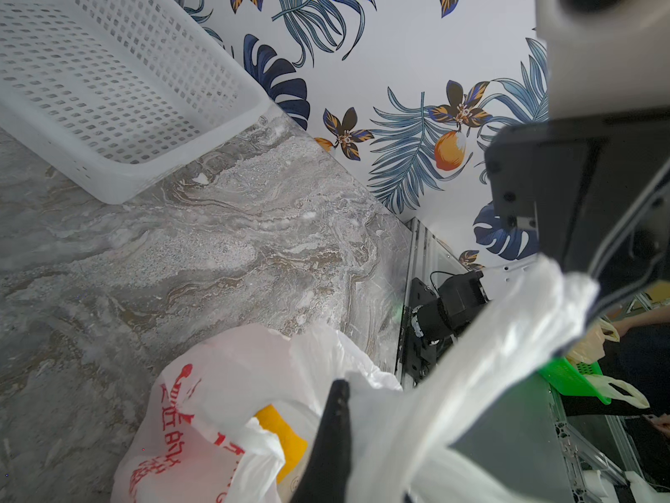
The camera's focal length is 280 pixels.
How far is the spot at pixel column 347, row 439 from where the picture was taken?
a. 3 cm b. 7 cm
b. 7 cm

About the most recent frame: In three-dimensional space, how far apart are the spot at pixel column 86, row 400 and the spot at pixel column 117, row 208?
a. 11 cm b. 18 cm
b. 18 cm

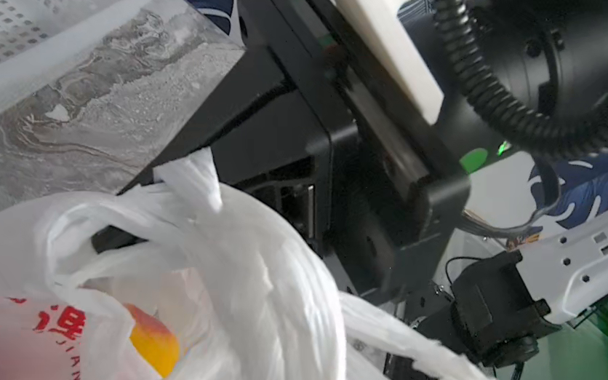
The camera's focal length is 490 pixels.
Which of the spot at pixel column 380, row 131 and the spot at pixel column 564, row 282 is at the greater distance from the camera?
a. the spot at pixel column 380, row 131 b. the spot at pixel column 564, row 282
b. the spot at pixel column 564, row 282

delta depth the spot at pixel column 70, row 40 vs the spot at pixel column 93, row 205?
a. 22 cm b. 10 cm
a. 22 cm

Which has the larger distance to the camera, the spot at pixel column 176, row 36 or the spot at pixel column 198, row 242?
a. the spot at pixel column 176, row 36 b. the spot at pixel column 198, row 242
a. the spot at pixel column 176, row 36

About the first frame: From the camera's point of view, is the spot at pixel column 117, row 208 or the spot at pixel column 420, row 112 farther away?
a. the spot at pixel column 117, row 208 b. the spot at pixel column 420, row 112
b. the spot at pixel column 420, row 112

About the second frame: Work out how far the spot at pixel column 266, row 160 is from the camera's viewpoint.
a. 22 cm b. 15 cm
b. 15 cm

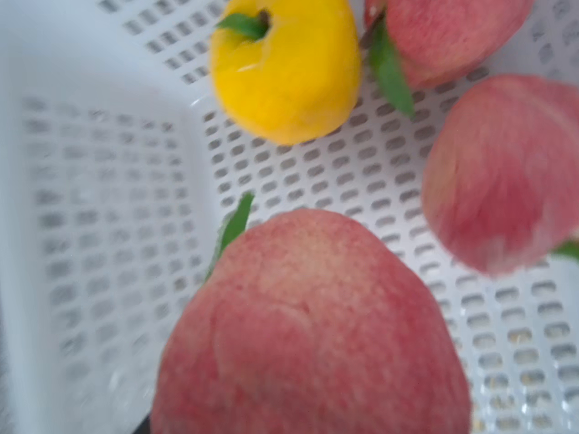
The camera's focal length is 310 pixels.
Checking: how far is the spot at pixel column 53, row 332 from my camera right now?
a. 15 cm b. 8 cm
a. 15 cm

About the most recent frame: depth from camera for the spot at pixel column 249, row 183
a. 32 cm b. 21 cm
b. 21 cm

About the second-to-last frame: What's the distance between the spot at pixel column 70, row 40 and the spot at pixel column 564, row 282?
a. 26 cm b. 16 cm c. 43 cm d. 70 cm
c. 43 cm

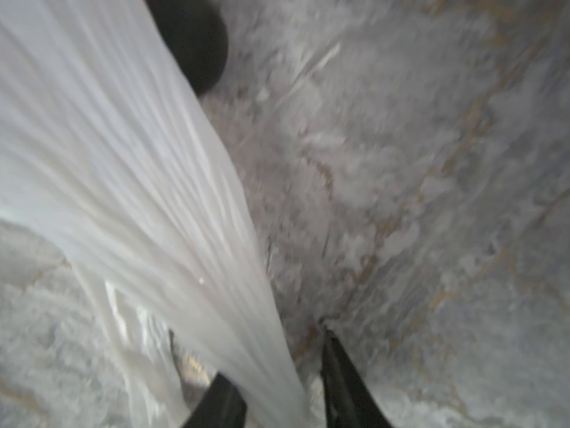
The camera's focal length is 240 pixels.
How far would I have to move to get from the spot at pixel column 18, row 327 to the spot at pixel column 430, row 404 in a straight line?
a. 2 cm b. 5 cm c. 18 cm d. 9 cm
c. 18 cm

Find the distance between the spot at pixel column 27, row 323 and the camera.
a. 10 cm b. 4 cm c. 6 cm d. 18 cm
a. 10 cm

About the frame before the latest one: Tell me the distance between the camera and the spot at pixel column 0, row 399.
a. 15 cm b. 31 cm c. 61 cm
b. 31 cm

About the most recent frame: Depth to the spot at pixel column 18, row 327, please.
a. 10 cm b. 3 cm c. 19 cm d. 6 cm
a. 10 cm

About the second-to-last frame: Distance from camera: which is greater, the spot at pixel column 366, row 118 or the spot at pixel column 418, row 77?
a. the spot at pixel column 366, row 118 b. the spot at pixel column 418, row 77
a. the spot at pixel column 366, row 118

